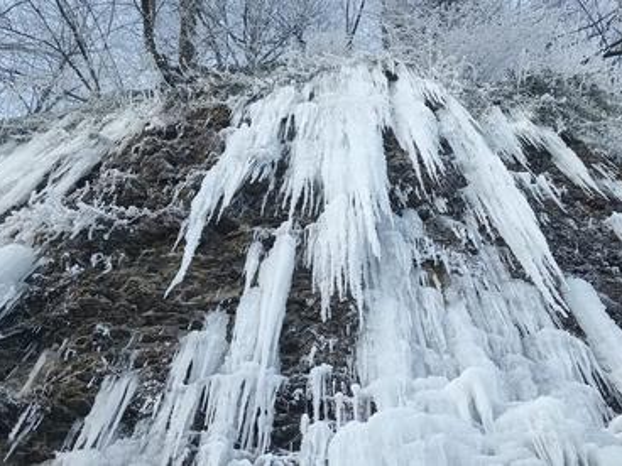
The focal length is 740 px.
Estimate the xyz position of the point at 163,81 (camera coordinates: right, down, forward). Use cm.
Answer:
(-102, -104, 516)

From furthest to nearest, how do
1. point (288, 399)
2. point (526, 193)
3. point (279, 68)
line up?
point (279, 68)
point (526, 193)
point (288, 399)

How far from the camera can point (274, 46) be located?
9.17m

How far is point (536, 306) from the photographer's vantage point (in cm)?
278

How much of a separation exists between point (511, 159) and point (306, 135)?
1.12 meters

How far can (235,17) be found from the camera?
30.4 ft

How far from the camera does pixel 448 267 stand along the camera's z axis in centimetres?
298

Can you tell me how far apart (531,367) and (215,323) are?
3.73ft

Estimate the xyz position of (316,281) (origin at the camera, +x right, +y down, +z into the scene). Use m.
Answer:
(0.02, 0.19, 2.94)

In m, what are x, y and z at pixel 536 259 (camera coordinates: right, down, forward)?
(0.95, 0.11, 3.05)

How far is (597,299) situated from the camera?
2877mm

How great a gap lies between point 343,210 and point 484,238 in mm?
632

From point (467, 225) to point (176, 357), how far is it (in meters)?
1.45

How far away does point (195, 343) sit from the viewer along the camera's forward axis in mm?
2621

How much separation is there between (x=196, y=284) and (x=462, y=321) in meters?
1.07

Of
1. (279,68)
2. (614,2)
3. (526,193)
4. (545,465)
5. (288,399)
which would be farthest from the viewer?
(614,2)

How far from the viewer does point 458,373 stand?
7.84 ft

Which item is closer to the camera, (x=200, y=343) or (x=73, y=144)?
(x=200, y=343)

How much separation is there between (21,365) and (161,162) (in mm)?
1519

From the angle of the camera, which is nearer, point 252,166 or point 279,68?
point 252,166

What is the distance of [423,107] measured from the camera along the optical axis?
4.29m

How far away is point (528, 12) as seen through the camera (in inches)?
269

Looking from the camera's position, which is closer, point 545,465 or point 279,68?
point 545,465
